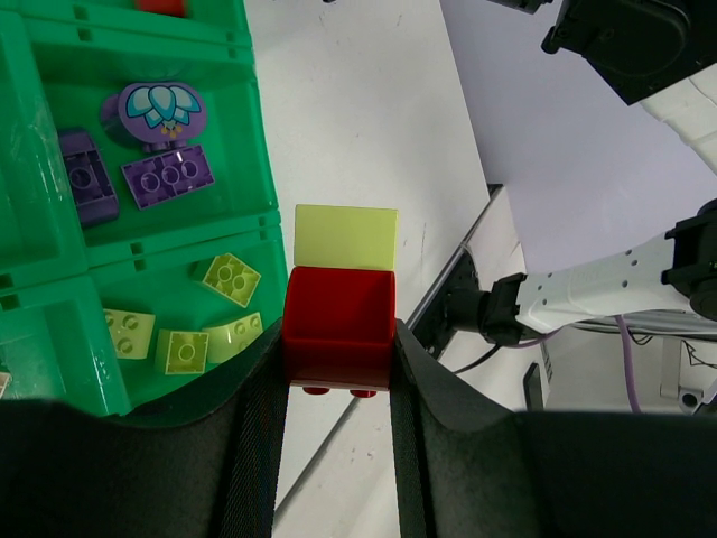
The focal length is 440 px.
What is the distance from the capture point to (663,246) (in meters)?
0.40

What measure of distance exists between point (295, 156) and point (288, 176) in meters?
0.02

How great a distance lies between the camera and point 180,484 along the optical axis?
0.06 meters

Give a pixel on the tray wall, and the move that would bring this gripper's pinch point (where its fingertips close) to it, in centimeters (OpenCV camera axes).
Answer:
[263,169], offset (-6.8, -9.9, 19.9)

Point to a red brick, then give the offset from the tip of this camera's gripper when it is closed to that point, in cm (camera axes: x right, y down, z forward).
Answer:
[338, 324], offset (0.1, -0.3, -2.6)

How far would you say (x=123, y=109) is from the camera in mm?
274

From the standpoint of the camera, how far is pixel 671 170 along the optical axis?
64.6cm

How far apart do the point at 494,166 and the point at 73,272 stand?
72.6 centimetres

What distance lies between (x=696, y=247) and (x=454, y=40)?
482 millimetres

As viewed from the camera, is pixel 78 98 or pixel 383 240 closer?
pixel 383 240

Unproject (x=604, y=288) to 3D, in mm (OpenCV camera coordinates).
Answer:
(254, 17, 447)

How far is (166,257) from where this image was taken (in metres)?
0.26

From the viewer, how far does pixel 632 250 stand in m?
0.43

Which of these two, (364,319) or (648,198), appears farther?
(648,198)

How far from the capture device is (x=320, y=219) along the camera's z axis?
0.428 ft

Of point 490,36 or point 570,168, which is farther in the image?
point 570,168

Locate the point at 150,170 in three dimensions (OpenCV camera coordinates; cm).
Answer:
(-14.3, -7.0, 30.1)

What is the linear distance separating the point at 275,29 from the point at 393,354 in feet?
1.27

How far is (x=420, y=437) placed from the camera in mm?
67
